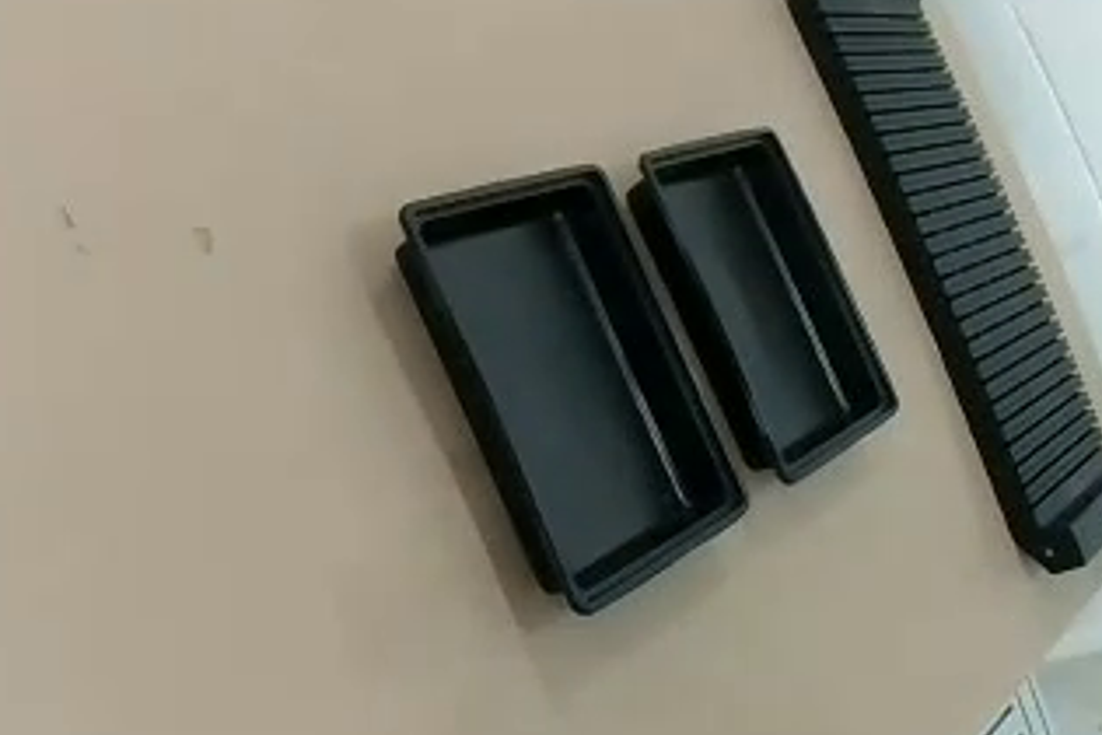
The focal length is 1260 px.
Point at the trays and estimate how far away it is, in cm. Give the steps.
Location: (655, 348)
Opposite edges: (486, 186), (658, 573)
Size in pixels = √((658 − 486)² + (573 − 186)²) = 424 px
Actual size ≈ 19.1 cm
Distance = focal length × actual size ÷ size in pixels = 1260 × 19.1 ÷ 424 = 56.8 cm
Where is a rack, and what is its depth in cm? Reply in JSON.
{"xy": [960, 243], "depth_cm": 88.0}
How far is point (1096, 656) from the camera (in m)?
2.09
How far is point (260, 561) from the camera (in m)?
0.46
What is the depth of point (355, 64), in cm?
56.3
